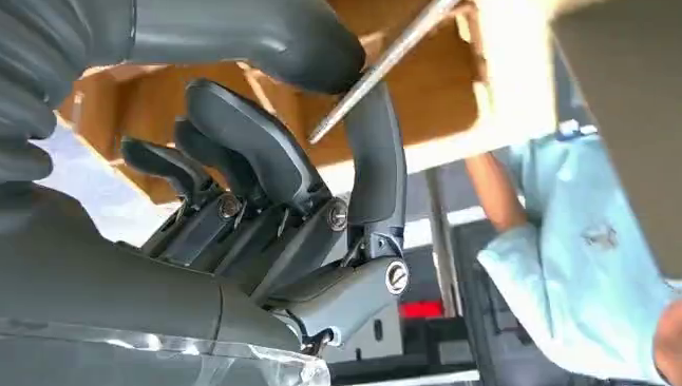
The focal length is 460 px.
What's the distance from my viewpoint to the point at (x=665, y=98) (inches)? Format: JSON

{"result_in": 9.7}

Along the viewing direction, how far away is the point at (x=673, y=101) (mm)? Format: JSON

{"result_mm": 244}

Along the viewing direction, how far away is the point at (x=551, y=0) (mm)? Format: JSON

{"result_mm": 339}

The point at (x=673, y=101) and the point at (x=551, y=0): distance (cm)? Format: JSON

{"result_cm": 13.8}

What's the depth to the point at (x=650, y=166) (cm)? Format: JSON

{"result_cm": 22.2}

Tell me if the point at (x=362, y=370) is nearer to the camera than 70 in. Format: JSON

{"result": true}

